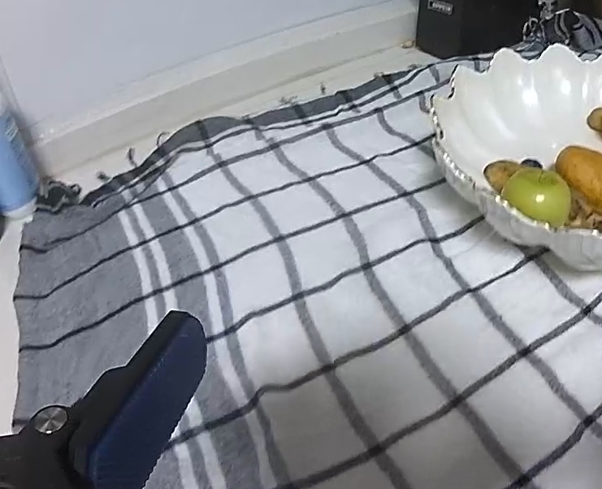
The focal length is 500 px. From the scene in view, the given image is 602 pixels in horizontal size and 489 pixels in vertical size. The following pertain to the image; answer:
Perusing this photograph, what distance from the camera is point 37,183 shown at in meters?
0.488

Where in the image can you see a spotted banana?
(500, 175)

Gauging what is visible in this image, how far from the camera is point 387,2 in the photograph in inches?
23.91

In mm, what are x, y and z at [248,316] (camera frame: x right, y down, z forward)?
(-37, 50, 345)

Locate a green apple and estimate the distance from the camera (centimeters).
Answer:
(539, 193), 29.6 centimeters

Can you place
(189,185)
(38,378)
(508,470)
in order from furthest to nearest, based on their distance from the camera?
1. (189,185)
2. (38,378)
3. (508,470)

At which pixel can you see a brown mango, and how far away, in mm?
(597, 179), 316 mm

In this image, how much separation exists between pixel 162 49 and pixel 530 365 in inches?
19.11

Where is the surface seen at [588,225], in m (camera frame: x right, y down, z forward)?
(0.202, -0.009, 0.312)

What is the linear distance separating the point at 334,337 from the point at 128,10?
40.5 cm

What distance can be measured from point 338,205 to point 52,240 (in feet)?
0.890

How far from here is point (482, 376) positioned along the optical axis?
0.276 meters

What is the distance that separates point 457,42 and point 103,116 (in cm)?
42.9

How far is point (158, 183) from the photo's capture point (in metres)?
0.482

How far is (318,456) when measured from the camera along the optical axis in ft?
0.860

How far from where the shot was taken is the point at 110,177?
0.508 m

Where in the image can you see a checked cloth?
[396,354]

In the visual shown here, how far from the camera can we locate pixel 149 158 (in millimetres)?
497

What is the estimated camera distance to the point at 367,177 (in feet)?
1.420

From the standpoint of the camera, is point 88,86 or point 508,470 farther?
point 88,86

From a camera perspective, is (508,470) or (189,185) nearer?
(508,470)
